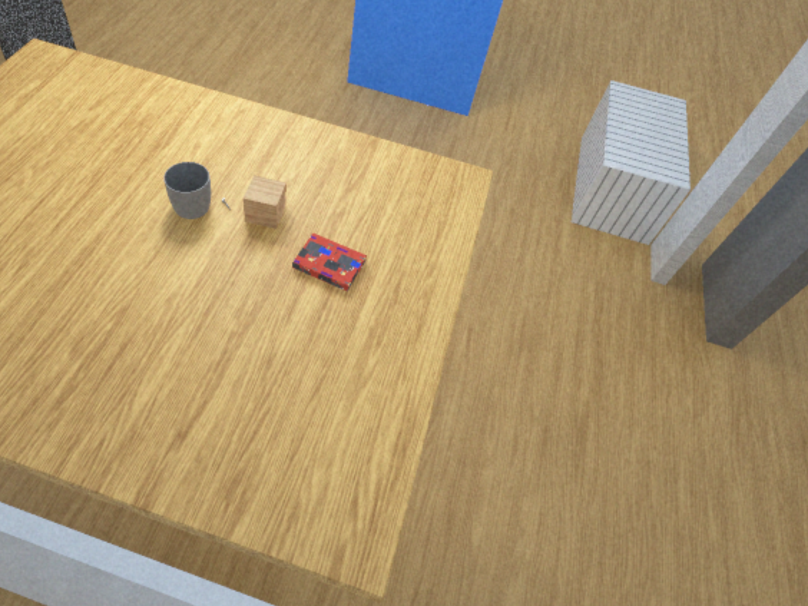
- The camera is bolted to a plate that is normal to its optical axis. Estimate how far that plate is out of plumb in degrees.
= 54
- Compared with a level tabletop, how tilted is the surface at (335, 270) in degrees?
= 1
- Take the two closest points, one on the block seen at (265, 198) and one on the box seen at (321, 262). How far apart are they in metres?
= 0.06
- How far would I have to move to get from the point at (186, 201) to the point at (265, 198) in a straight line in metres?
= 0.12
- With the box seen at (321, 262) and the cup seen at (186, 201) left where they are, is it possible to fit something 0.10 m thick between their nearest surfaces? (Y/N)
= Y
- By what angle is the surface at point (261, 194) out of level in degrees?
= 1
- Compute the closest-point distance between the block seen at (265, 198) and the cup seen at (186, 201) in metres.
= 0.06
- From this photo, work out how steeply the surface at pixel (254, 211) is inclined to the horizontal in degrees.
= 90
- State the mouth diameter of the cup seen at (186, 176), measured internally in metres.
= 0.07
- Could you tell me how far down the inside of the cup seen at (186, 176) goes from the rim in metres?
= 0.07
